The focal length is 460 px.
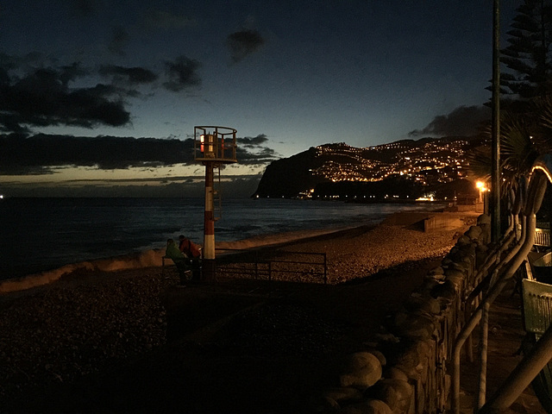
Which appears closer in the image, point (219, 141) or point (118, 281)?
point (219, 141)

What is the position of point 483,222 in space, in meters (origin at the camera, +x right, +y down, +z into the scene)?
(5.32, 0.39, 11.88)

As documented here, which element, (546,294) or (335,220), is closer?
(546,294)

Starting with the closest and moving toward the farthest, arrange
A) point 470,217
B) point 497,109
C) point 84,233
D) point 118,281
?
point 497,109 → point 118,281 → point 470,217 → point 84,233

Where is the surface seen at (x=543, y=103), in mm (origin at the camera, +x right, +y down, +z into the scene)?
(3981, -1532, 6887)

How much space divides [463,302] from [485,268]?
3.48ft

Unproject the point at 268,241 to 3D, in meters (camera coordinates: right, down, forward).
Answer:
(-0.54, 2.50, 33.94)

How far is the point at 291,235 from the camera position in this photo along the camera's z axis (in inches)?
1486

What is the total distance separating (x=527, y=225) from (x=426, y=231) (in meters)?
24.8

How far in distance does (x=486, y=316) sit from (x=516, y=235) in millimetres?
2616

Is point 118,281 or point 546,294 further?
point 118,281

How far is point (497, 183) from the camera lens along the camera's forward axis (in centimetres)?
873

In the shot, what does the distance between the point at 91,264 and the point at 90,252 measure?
13.2m

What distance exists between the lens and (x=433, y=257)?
51.5 feet

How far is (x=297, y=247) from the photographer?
24.4 m

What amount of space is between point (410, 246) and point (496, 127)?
1273 cm

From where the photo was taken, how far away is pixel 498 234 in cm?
871

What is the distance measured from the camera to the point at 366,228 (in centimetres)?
3409

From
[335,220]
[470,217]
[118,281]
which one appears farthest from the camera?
[335,220]

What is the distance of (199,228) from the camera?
57594 millimetres

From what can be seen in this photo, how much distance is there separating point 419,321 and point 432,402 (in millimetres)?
489

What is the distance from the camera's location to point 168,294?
1111cm

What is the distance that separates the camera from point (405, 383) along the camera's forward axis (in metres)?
2.13
